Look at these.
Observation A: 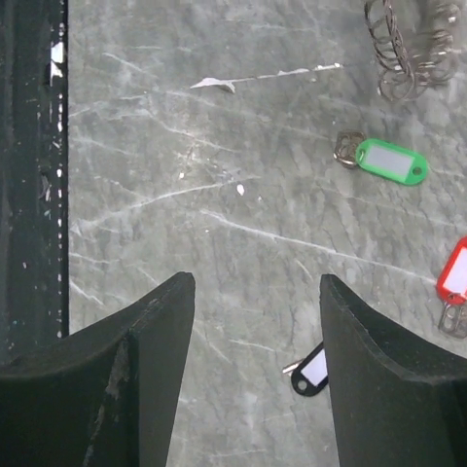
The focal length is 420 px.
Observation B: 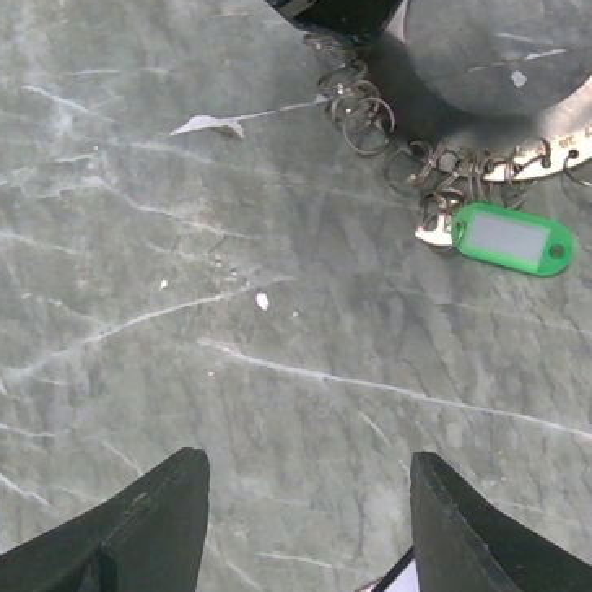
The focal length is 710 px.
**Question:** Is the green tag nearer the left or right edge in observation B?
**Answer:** right

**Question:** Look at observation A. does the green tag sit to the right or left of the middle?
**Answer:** right

